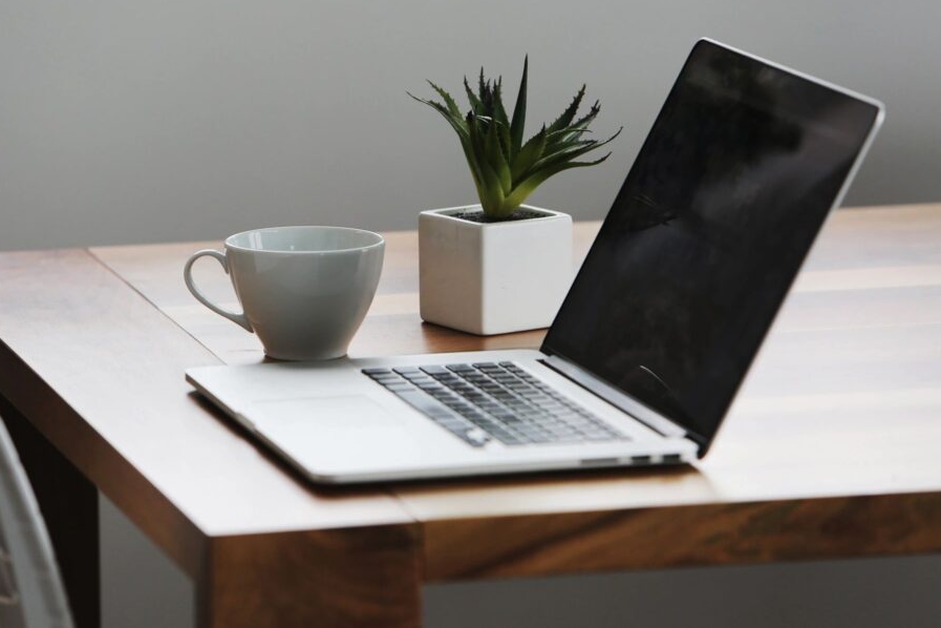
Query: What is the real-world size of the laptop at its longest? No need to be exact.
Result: 0.4m
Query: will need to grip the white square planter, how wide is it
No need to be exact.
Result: 0.1m
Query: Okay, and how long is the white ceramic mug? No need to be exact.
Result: 0.1m
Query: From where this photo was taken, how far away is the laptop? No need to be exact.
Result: 1.4m
